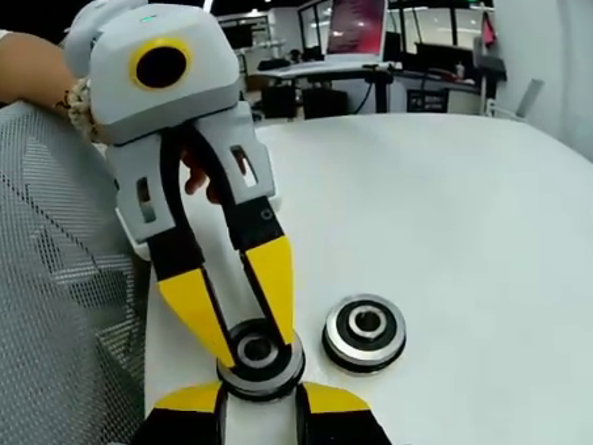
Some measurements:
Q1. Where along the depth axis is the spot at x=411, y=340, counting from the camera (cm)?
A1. 13.7cm

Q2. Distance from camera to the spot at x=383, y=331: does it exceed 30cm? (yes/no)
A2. no

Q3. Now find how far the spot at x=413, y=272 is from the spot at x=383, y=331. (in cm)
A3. 7.0cm

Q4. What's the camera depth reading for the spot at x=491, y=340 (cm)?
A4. 12.8cm

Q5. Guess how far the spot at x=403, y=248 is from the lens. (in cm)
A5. 19.9cm

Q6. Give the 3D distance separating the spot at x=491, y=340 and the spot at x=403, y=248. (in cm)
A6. 9.5cm

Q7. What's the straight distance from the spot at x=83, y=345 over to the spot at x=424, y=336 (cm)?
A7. 21.1cm

